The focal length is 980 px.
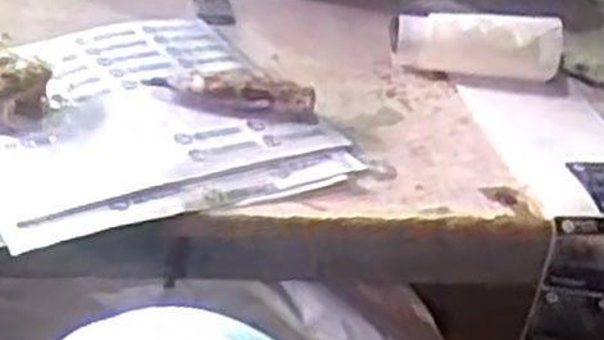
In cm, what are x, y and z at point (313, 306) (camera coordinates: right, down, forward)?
(0.7, 9.9, 72.8)

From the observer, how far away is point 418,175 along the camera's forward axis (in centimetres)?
68.0

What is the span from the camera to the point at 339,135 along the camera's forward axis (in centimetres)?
69.8

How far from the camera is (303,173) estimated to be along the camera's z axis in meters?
0.648

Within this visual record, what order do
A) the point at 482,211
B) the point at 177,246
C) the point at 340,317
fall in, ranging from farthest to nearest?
the point at 340,317 → the point at 482,211 → the point at 177,246

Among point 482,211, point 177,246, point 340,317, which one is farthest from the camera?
point 340,317

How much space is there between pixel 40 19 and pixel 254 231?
0.315 meters

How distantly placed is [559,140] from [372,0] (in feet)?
0.752

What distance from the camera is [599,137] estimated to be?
78.2 cm

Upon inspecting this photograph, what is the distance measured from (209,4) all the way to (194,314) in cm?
51.1

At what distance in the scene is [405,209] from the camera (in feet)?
2.110

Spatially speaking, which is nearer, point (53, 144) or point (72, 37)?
point (53, 144)

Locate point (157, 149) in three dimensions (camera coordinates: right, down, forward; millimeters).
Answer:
(-93, -13, 622)

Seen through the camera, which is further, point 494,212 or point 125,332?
point 494,212

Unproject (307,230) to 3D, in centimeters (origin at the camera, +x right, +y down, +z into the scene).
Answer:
(0.3, 3.7, 61.6)

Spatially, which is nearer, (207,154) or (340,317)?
(207,154)

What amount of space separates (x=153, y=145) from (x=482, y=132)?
0.261 meters

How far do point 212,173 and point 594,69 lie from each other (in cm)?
39.3

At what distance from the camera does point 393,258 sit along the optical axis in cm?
64.9

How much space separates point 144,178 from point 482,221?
21.8 cm

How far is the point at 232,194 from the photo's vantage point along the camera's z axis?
617 millimetres

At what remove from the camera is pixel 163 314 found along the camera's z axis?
392mm

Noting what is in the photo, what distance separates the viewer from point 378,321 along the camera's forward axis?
756 millimetres
